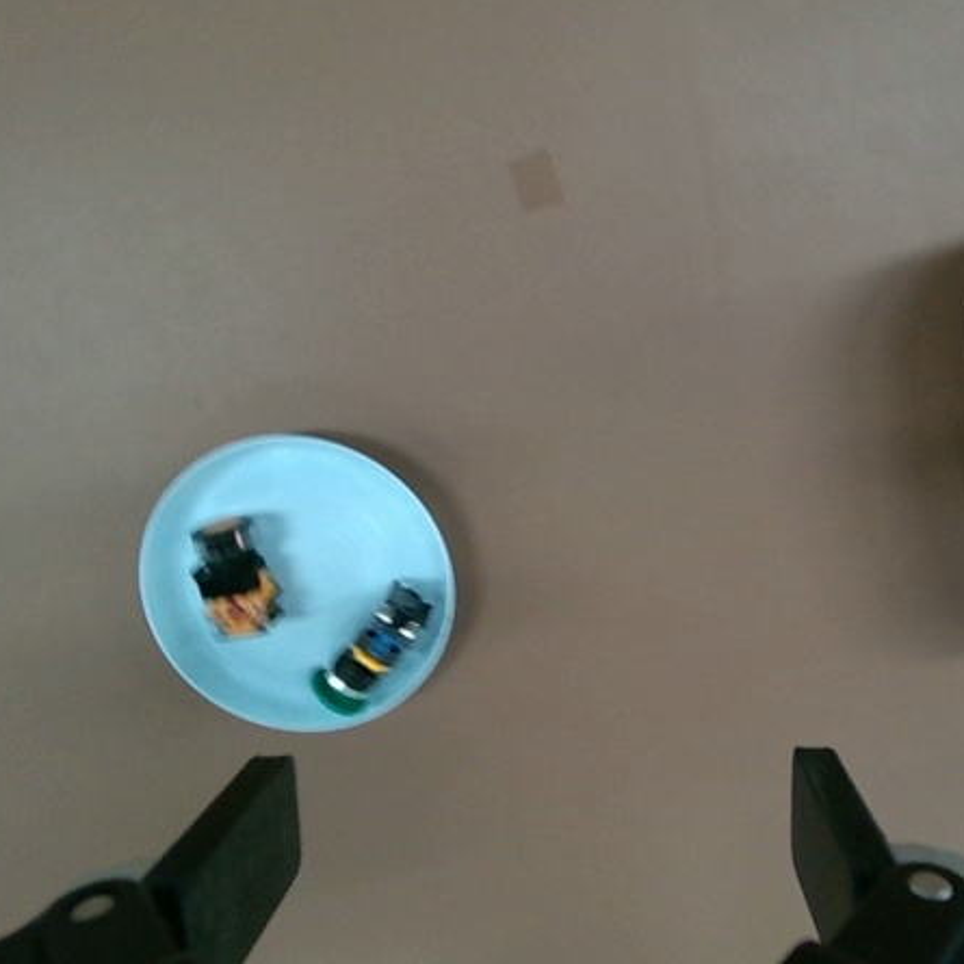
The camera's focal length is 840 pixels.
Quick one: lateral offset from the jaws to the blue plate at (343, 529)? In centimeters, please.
14.7 cm to the left

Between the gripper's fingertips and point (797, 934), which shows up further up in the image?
the gripper's fingertips

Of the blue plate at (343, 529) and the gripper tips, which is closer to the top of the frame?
the blue plate at (343, 529)

